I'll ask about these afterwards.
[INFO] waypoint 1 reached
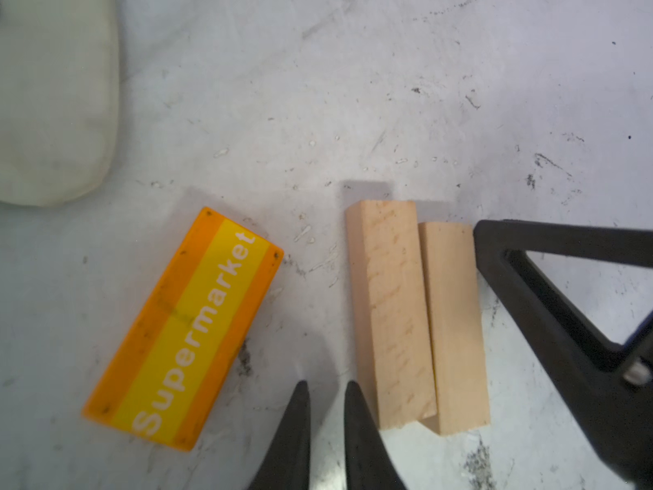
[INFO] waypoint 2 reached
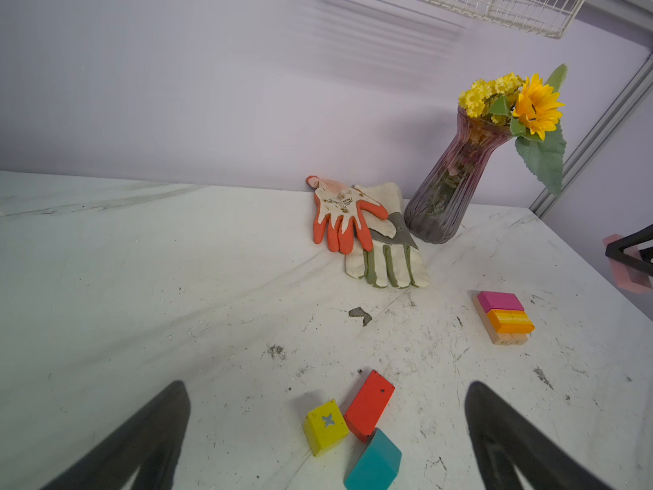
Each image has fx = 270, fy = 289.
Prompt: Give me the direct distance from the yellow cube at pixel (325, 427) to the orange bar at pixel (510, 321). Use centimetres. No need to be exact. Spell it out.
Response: Thirty centimetres

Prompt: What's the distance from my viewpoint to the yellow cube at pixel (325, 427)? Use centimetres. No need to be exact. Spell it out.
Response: Twenty-five centimetres

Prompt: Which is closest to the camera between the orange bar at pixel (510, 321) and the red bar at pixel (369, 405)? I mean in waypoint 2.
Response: The red bar

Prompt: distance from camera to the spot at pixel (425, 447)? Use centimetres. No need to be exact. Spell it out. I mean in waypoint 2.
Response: Twenty-eight centimetres

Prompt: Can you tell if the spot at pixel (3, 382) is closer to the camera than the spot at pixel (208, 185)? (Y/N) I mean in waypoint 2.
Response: Y

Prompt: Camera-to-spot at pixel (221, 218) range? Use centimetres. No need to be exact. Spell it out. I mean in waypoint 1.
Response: Eight centimetres

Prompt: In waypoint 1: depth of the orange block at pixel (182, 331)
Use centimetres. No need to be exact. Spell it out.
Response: Eight centimetres

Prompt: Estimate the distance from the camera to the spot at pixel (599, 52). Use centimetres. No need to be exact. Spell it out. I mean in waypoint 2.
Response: Fifty-two centimetres

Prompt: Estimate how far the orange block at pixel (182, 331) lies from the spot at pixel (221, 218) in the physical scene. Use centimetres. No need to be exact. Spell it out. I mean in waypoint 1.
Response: Three centimetres

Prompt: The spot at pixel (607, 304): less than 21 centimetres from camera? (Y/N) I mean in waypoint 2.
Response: N

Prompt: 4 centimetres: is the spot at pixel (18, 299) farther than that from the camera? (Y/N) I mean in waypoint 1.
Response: Y

